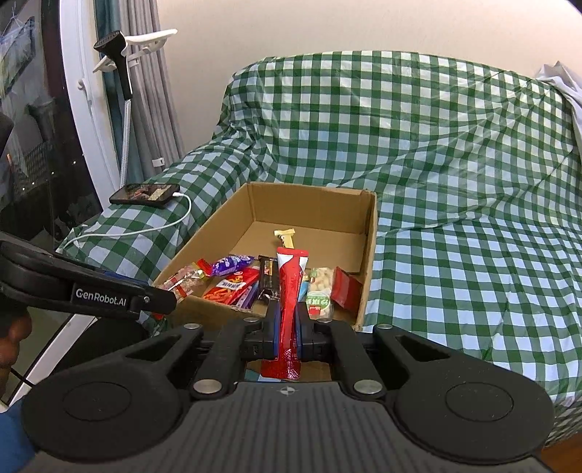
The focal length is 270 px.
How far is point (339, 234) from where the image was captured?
57.4 centimetres

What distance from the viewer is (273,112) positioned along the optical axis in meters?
0.775

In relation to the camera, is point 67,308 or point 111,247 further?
point 111,247

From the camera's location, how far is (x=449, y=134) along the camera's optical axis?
613 millimetres

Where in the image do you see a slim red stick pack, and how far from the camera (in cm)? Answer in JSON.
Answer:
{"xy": [290, 287], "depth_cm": 15.1}

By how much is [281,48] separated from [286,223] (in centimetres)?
67.4

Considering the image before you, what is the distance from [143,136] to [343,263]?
85.2 centimetres

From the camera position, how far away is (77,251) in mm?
358

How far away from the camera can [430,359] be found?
69mm

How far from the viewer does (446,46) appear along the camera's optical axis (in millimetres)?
611

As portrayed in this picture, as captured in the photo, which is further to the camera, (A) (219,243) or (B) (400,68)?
(B) (400,68)

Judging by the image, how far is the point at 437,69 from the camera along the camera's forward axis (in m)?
0.587

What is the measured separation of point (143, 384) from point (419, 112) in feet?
2.725

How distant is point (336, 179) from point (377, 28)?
1.841ft

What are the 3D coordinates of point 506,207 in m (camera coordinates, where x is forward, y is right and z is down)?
(0.587, 0.622, -0.101)

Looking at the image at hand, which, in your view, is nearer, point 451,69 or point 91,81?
point 451,69

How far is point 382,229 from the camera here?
0.620 metres

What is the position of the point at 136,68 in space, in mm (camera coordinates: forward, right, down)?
(679, -517, -595)
